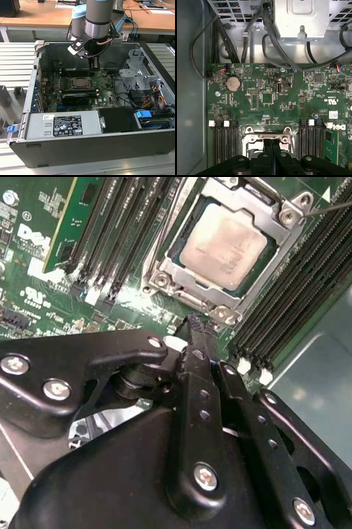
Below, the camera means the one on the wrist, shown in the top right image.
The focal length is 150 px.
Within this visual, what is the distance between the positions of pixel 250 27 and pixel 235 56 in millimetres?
50

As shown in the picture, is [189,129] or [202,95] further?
[202,95]

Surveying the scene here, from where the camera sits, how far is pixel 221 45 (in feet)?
0.741

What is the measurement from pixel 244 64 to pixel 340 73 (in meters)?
0.140

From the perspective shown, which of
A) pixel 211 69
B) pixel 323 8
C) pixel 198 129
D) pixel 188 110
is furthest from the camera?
pixel 211 69

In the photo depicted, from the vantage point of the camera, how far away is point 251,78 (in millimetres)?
211

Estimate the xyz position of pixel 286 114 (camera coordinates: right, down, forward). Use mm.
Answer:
(32, 40, 210)

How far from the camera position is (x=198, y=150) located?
0.190 m

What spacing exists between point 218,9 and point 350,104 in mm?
221

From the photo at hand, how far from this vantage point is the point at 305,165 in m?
0.104

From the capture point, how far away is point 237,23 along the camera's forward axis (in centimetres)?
22.2

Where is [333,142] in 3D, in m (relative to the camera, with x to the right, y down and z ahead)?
(0.088, 0.069, 0.181)

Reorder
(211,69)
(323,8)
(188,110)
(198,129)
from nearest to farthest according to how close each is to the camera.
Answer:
(323,8), (188,110), (198,129), (211,69)

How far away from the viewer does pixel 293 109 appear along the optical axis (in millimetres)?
210

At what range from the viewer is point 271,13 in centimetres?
14.0

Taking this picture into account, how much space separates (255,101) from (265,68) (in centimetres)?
4.9

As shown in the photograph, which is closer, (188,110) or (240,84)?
(188,110)

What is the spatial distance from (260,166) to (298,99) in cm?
13.3

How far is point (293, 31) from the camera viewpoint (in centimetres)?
12.9

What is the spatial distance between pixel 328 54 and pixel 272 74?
9.4cm

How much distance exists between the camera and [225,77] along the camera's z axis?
0.692ft

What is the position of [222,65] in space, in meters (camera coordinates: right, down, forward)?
(-0.062, -0.032, 0.211)

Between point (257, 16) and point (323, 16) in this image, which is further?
point (257, 16)
